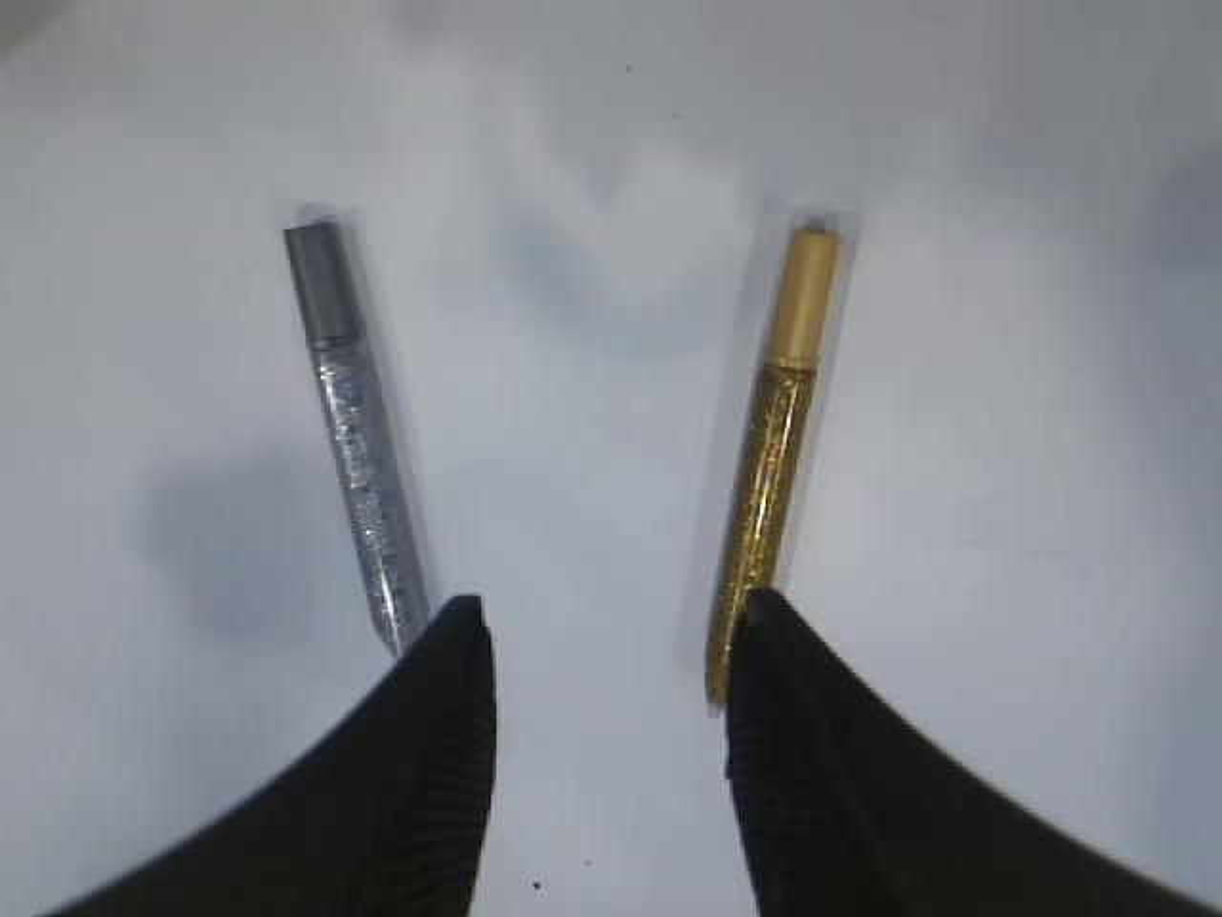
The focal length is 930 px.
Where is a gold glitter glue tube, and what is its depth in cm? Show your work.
Location: (783, 392)
Edge pixels: (717, 707), (817, 230)
Size in pixels = sqrt((817 - 717)^2 + (707 - 230)^2) = 487 px
True size ≈ 12.9 cm
Depth = focal length * true size / size in pixels = 930 * 12.9 / 487 = 24.6 cm
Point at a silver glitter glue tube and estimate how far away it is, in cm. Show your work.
Location: (358, 430)
Edge pixels: (330, 444), (388, 431)
Size in pixels = sqrt((388 - 330)^2 + (444 - 431)^2) = 59 px
True size ≈ 1.6 cm
Depth = focal length * true size / size in pixels = 930 * 1.6 / 59 = 25.2 cm
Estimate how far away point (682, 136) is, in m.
0.229
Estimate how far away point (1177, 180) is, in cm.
20.7
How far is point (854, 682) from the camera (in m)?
0.093
